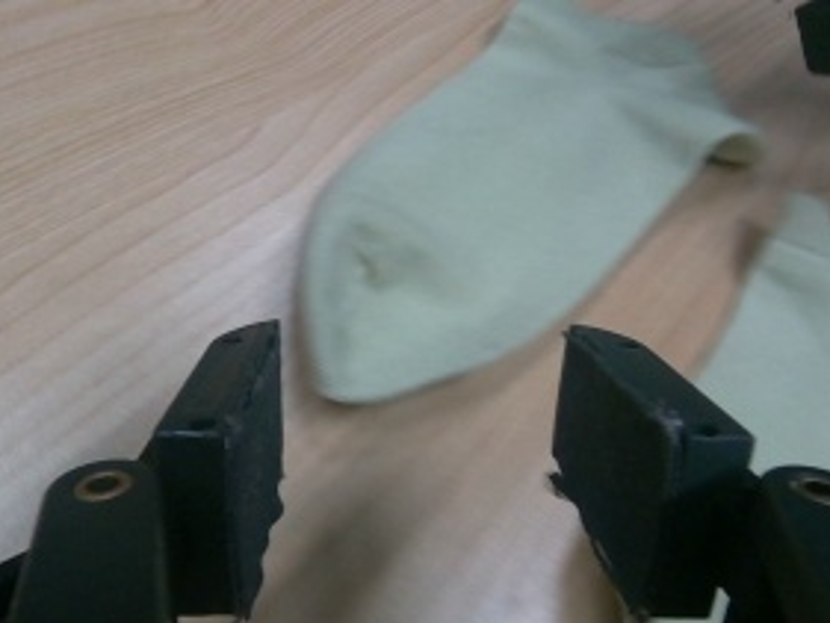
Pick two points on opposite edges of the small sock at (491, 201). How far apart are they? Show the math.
True size ≈ 7.6 cm
Endpoints: (414, 107), (574, 301)
Size in pixels = √((574 - 414)² + (301 - 107)²) = 251 px
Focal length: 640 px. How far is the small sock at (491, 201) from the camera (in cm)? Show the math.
Distance = focal length · true size / size in pixels = 640 · 7.6 / 251 = 19.4 cm
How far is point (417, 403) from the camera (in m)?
0.150
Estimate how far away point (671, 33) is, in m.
0.245
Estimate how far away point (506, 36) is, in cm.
21.8
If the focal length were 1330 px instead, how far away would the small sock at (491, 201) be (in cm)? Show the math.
Distance = focal length · true size / size in pixels = 1330 · 7.6 / 251 = 40.3 cm
